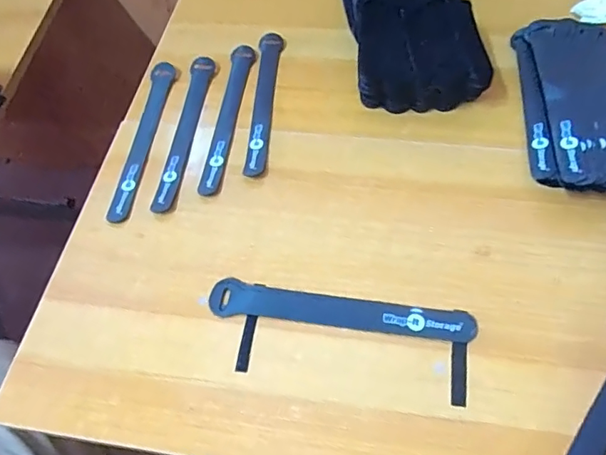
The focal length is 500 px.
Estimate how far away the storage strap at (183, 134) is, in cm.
50.1
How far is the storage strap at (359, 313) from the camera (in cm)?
38.6
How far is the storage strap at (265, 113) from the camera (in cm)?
51.6
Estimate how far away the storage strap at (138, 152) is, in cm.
49.7
